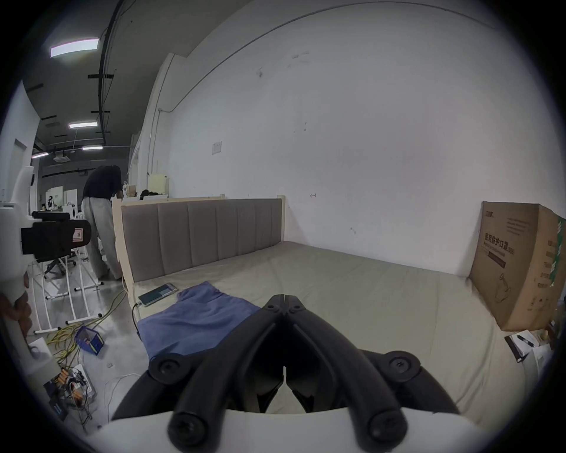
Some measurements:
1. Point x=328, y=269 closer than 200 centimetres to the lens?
Yes.
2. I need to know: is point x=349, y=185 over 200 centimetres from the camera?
No.
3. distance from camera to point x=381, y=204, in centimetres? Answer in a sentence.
Along the camera's viewing axis, point x=381, y=204 is 96.9 centimetres out.
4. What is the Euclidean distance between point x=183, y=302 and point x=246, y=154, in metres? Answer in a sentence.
Between point x=183, y=302 and point x=246, y=154, the distance is 1.518 metres.
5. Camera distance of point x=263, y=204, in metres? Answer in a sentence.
The camera sees point x=263, y=204 at a depth of 1.186 metres.
